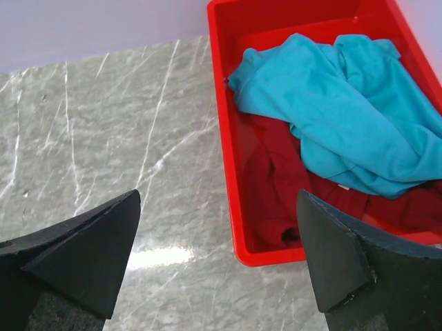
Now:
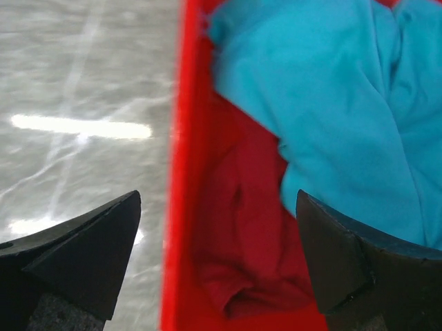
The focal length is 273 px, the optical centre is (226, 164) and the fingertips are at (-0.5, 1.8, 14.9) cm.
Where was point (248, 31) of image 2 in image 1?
[251, 76]
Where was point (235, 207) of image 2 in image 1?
[271, 175]
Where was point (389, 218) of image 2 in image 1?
[381, 145]
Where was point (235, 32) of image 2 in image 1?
[244, 80]
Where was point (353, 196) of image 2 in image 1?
[350, 139]
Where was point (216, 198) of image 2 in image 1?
[257, 176]
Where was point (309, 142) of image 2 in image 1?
[308, 117]
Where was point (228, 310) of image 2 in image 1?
[285, 242]
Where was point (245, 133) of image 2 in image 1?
[266, 127]
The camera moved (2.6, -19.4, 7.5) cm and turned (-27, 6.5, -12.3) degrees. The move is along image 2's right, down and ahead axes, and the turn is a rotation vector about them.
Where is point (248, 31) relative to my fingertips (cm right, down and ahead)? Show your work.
In image 1: (251, 76)
Lens distortion: small
Corrected for the turn = (251, 76) rotated by (27, -6.5, 12.3) degrees = (264, -97)
Disparity in y = -97 - 31 = -128 px
Pixels from centre = -97 - 164 = -261 px
Depth = (focal length * move down - pixels from centre * move ahead) / disparity = (273 * (-19.4) - (-261) * 7.5) / (-128) = (-5296.2 - (-1957.5)) / (-128) = -3338.7 / (-128) = 26.1 cm
Right of the camera = (x - centre x) * depth / focal length = (248 - 226) * 26.1 / 273 = 2.1 cm
Down from the camera = (y - centre y) * depth / focal length = (31 - 164) * 26.1 / 273 = -12.7 cm
From the fingertips = (right, down, depth) - fingertips = (2.1, -12.7, 26.1) - (-0.5, 1.8, 14.9) = (2.6, -14.5, 11.2) cm
Is that point where the fingertips would close? no
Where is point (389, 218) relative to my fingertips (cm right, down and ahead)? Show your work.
In image 1: (381, 145)
Lens distortion: small
Corrected for the turn = (381, 145) rotated by (27, -6.5, 12.3) degrees = (373, 42)
Disparity in y = 42 - 218 = -176 px
Pixels from centre = 42 - 164 = -122 px
Depth = (focal length * move down - pixels from centre * move ahead) / disparity = (273 * (-19.4) - (-122) * 7.5) / (-176) = (-5296.2 - (-915)) / (-176) = -4381.2 / (-176) = 24.9 cm
Right of the camera ≈ 15.0 cm
Down from the camera ≈ 5.1 cm
From the fingertips = (right, down, depth) - fingertips = (15.0, 5.1, 24.9) - (-0.5, 1.8, 14.9) = (15.5, 3.3, 10.0) cm
Is that point where the fingertips would close? no
